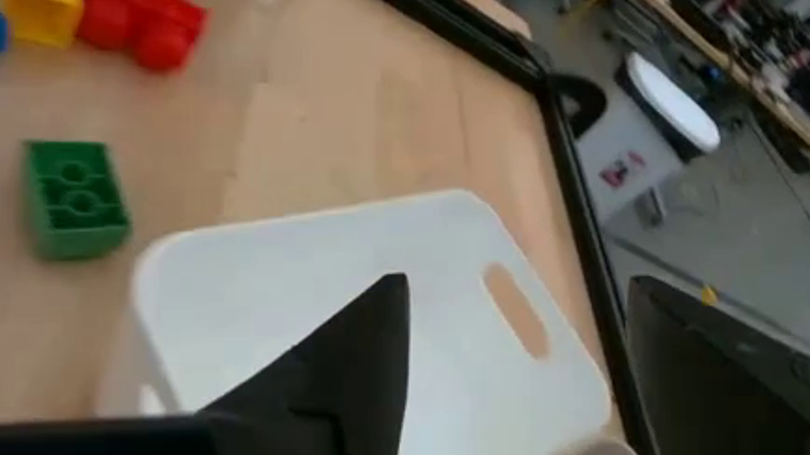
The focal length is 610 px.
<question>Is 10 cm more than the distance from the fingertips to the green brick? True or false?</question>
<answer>False.</answer>
